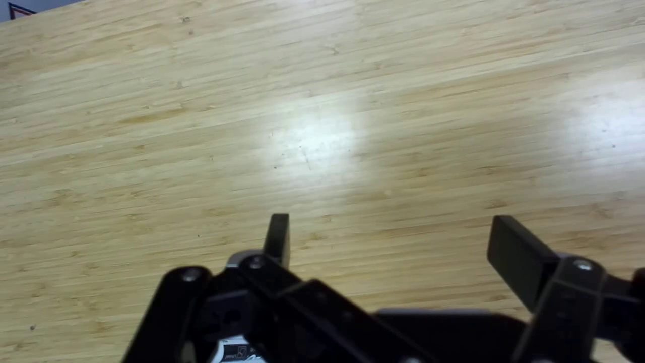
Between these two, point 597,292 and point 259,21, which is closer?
point 597,292

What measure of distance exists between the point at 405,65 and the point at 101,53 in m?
0.306

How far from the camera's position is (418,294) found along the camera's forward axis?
1.188ft

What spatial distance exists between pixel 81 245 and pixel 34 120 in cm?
14.3

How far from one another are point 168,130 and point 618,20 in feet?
1.375

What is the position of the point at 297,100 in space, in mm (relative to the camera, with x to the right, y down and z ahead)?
(-24, -80, 357)

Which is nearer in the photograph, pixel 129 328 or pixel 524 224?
pixel 524 224

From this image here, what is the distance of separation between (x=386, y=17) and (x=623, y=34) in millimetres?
198

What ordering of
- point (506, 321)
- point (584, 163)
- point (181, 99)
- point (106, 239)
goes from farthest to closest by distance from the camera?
point (106, 239), point (181, 99), point (584, 163), point (506, 321)

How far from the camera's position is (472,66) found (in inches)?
13.05

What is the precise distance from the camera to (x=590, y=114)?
32.3cm

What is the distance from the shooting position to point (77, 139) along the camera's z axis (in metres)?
0.393

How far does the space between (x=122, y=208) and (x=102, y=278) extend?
0.084 meters

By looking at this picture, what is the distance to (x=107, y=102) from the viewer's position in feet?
1.258

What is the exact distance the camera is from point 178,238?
390 mm

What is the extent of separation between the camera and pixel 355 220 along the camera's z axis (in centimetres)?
36.2

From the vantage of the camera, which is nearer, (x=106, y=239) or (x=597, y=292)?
(x=597, y=292)

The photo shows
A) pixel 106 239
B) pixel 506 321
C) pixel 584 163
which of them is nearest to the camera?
pixel 506 321

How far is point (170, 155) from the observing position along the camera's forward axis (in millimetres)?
380

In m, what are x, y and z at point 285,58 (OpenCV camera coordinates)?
(-0.035, -0.119, 0.354)

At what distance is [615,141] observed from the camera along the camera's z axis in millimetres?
322

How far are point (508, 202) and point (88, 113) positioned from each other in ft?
1.405

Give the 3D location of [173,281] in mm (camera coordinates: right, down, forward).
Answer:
(-42, 28, 104)
